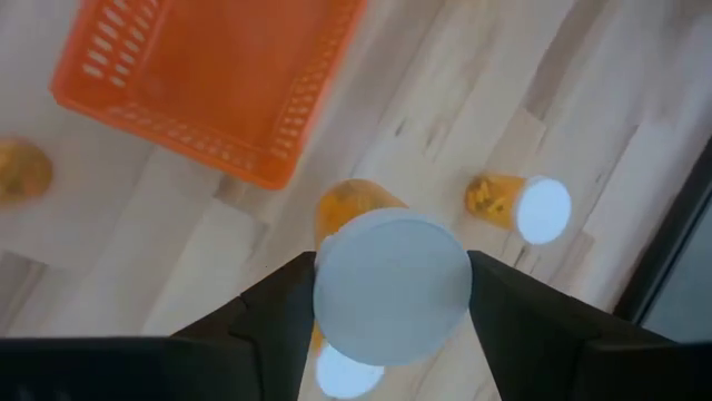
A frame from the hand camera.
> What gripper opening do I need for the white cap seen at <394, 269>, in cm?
about 4.2 cm
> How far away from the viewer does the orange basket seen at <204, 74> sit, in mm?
about 223 mm
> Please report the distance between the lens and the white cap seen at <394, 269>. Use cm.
about 9.4 cm
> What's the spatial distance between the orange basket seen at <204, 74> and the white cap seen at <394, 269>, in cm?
about 19.3 cm
